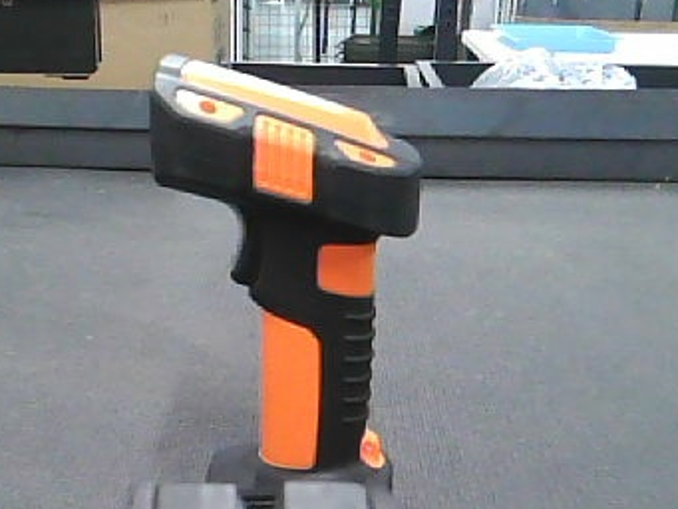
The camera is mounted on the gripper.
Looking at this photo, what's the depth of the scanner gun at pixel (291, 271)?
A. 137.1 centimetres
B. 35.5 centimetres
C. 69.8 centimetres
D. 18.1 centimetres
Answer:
B. 35.5 centimetres
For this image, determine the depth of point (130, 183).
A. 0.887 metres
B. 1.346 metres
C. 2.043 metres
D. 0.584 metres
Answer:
A. 0.887 metres
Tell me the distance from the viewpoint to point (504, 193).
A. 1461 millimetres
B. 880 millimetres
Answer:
B. 880 millimetres
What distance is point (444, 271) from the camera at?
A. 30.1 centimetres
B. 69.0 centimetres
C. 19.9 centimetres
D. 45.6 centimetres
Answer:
B. 69.0 centimetres
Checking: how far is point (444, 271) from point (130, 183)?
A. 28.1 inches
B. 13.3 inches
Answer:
B. 13.3 inches
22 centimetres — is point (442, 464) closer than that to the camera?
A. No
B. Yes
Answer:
A. No
